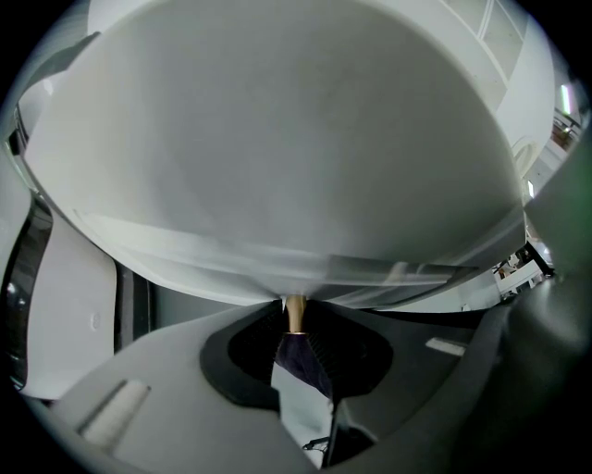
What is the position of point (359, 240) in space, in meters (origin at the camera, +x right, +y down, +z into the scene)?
(0.030, 0.003, 0.063)

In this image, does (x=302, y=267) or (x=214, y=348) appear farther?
(x=302, y=267)

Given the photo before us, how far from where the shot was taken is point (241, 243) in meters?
0.061

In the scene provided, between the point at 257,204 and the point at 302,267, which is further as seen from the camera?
the point at 302,267

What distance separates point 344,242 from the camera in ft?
0.208

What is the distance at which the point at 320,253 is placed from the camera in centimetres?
6.7

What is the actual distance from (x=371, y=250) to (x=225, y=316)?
0.275 feet

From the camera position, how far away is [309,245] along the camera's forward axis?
0.064 metres

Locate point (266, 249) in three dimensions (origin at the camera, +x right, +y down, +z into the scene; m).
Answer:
(-0.014, 0.007, 0.064)

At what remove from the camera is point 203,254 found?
0.064 metres

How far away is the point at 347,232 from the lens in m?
0.060

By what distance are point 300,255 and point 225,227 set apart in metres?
0.037

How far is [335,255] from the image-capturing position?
0.069 metres

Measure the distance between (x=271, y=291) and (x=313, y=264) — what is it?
0.138 feet

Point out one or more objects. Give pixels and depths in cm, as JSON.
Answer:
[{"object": "small tan drawer knob", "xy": [297, 313], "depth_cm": 9.1}]

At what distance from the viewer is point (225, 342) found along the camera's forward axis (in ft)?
0.144
